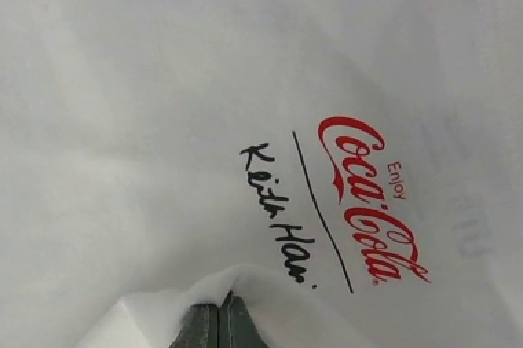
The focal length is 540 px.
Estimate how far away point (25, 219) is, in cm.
22.9
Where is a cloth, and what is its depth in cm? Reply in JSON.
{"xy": [90, 118], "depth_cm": 20.6}
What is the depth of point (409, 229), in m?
0.180
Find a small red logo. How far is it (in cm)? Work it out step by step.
Pixel: (387, 242)
Edge pixels: (344, 117), (396, 279)
Size in the image = sqrt((396 - 344)^2 + (279 - 117)^2) = 170 px
Real size: about 5.8 cm
Distance = focal length * real size / size in the image = 540 * 5.8 / 170 = 18.4 cm
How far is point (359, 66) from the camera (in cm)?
17.1
